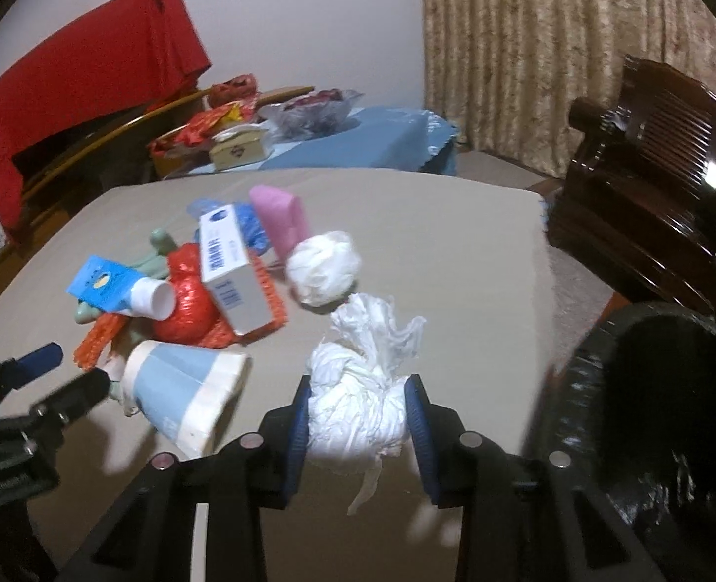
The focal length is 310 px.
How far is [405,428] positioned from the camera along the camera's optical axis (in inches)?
4.09

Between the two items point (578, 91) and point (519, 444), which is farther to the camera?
point (578, 91)

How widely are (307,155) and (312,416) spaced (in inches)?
21.59

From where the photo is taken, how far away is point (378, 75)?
1.828 m

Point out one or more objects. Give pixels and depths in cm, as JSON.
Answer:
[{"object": "white carton", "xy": [227, 269], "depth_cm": 17.5}]

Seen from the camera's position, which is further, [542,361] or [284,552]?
[542,361]

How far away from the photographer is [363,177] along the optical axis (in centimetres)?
42.1

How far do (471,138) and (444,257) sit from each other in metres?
2.209

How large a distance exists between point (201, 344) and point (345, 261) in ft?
0.419

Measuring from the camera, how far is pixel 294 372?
201 mm

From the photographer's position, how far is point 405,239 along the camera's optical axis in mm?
300

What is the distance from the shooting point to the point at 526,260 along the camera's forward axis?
267 mm

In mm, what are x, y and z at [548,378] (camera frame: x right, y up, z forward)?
(132, -59, 174)

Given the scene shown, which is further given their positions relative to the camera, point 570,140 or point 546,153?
point 546,153

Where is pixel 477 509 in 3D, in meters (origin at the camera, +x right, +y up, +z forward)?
(0.025, -0.046, 0.048)

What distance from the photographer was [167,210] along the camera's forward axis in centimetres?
46.0

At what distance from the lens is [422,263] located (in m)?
0.271

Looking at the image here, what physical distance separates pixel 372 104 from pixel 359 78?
0.241 meters
